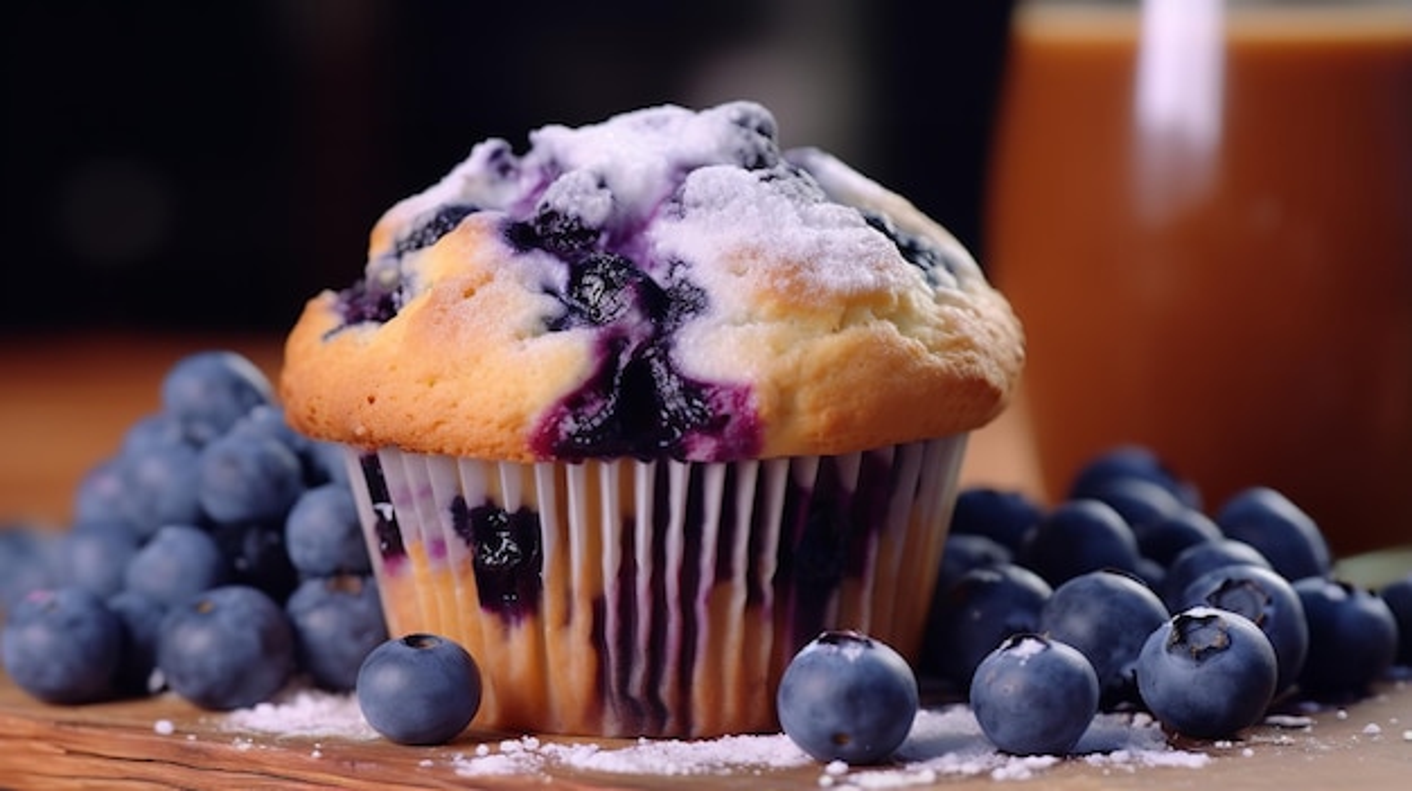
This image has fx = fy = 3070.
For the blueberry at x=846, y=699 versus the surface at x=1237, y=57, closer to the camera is the blueberry at x=846, y=699.
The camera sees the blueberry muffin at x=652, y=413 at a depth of 0.33 m.
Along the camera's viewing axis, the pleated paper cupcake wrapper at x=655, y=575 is 0.34 m out.
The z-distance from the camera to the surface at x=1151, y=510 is 0.39 m.
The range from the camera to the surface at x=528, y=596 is 0.34 m.
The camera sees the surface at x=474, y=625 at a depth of 0.35 m.
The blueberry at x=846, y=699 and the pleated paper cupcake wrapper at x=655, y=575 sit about 0.03 m from each other.
